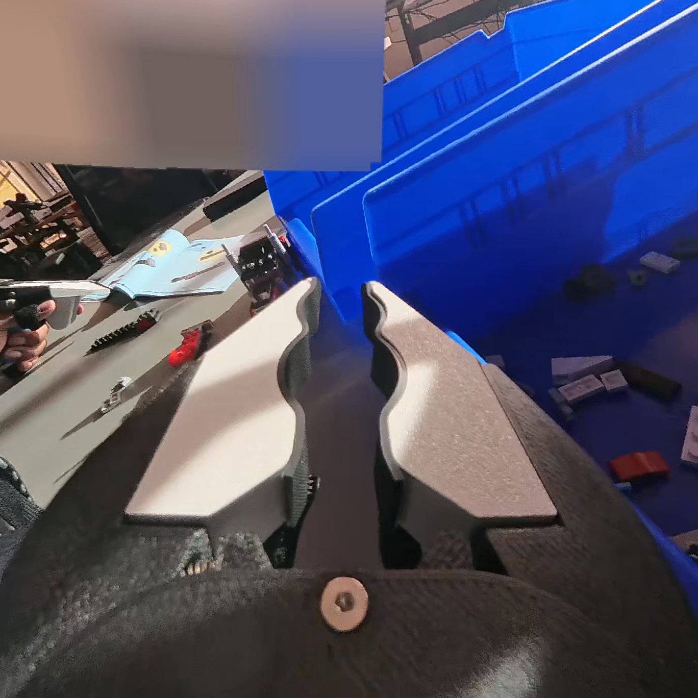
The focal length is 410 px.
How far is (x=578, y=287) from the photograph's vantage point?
0.222 metres

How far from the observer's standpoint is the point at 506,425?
8.2 cm

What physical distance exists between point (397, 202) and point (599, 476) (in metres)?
0.146

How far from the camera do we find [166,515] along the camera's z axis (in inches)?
2.58

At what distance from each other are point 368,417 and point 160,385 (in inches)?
8.46

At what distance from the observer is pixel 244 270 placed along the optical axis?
0.328 metres

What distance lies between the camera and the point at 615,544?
6.4 centimetres

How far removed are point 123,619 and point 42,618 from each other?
13mm

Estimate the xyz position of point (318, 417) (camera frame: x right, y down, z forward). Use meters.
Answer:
(-0.018, 0.039, 0.248)

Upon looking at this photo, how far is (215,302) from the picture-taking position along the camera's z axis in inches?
17.08

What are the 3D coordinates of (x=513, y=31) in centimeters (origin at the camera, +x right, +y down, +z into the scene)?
(15.8, -30.6, 37.2)

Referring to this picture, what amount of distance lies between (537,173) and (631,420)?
120 millimetres

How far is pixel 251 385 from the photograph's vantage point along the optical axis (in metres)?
0.089

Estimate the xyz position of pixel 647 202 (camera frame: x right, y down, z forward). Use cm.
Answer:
(16.2, -8.1, 21.9)

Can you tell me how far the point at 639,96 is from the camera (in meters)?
0.189

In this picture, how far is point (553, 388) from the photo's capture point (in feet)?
0.614

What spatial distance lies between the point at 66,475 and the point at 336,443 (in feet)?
0.759
